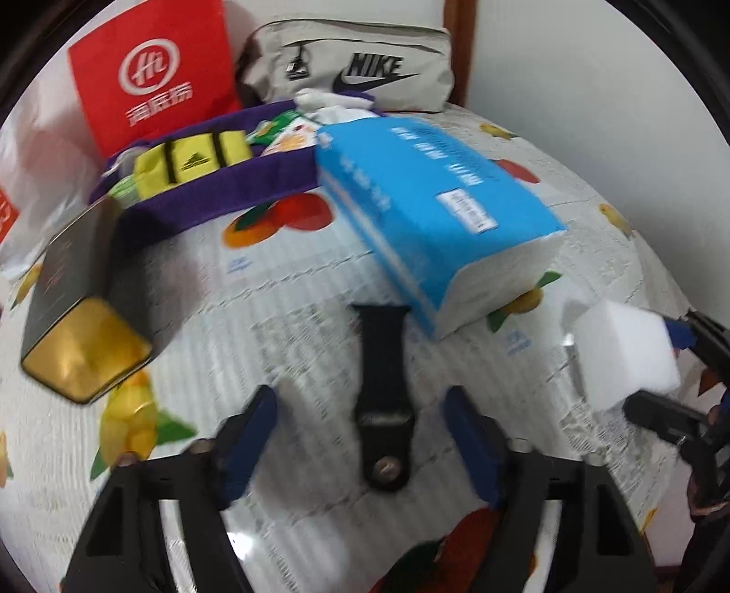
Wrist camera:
Query: What's the depth to the blue tissue pack at (x=434, y=219)? Answer in centimeters. Format: JSON
Result: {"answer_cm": 11}
Query: Say the depth of the purple cloth at (x=219, y=192). Answer in centimeters. Format: JSON
Result: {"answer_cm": 18}
Query: Check: the black watch strap at (x=381, y=397) nearer than 20cm to camera? Format: JSON
Result: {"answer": true}
Query: The spot at (x=186, y=322) and the spot at (x=443, y=283): which of them is farther from the lens? Format: JSON
Result: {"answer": "spot at (x=186, y=322)"}
Query: Which is closer to the camera if you compare the spot at (x=478, y=501) and the fruit-print tablecloth at (x=283, y=320)? Format: JSON
Result: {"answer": "spot at (x=478, y=501)"}
Query: How far is the spot at (x=390, y=458) from where the picture was taken? Answer in centimeters. Format: JSON
Result: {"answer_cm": 10}
Query: Say whether the spot at (x=226, y=187) sits closer to the lens than the spot at (x=381, y=241) does. Format: JSON
Result: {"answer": false}
Query: What is the Euclidean distance between the blue tissue pack at (x=434, y=219) and the purple cloth at (x=219, y=192)? Answer in centimeters. Format: JSON
Result: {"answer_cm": 17}
